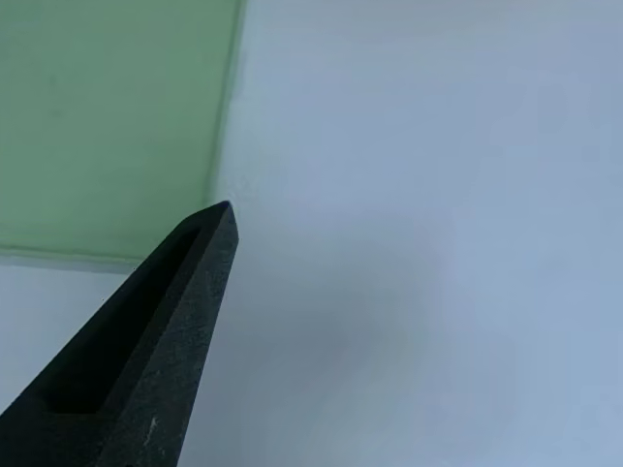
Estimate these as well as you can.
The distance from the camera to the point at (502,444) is 32.0 centimeters.
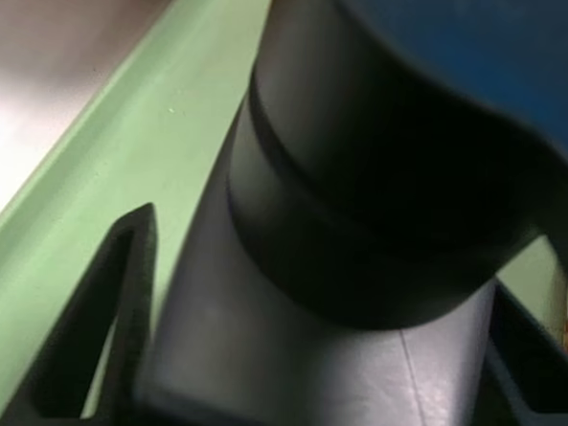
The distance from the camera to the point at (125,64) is 19.9 centimeters.
